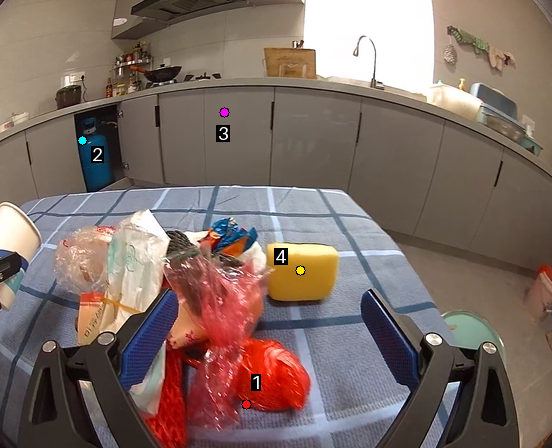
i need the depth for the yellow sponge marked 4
214 millimeters.

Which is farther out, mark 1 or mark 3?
Mark 3.

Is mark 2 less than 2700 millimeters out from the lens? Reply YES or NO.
YES.

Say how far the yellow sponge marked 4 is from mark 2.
1935 millimeters.

